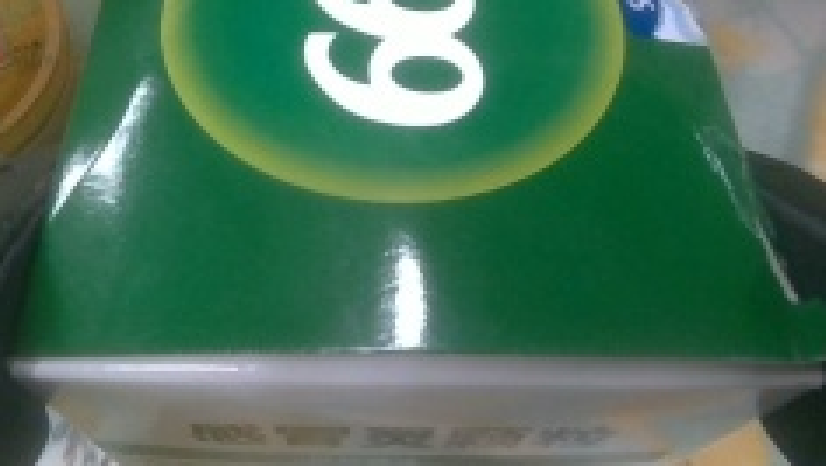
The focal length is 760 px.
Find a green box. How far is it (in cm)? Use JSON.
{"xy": [407, 285], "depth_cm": 6.5}
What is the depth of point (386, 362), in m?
0.062
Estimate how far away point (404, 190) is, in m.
0.069
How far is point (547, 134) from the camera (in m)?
0.072
